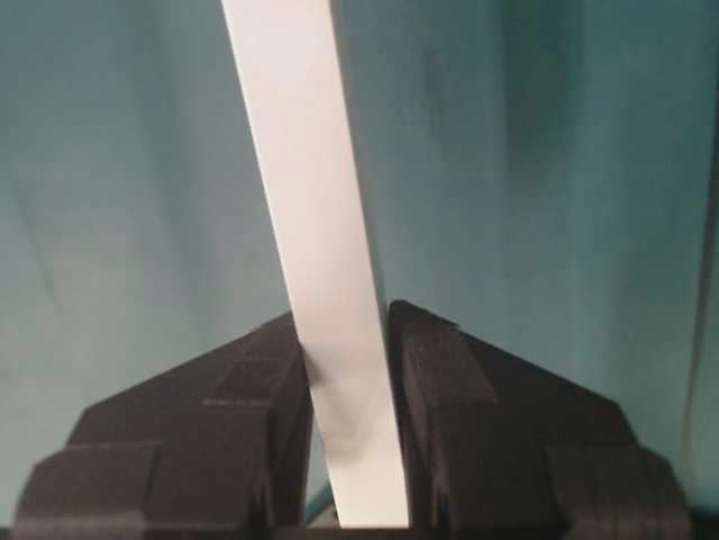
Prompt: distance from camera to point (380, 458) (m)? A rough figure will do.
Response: 0.14 m

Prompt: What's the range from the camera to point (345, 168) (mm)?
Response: 115 mm

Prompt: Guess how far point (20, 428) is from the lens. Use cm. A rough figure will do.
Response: 42 cm

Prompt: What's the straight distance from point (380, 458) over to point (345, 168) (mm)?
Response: 57 mm

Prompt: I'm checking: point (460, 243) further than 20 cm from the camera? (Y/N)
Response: Y

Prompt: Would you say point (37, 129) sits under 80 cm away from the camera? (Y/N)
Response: Y

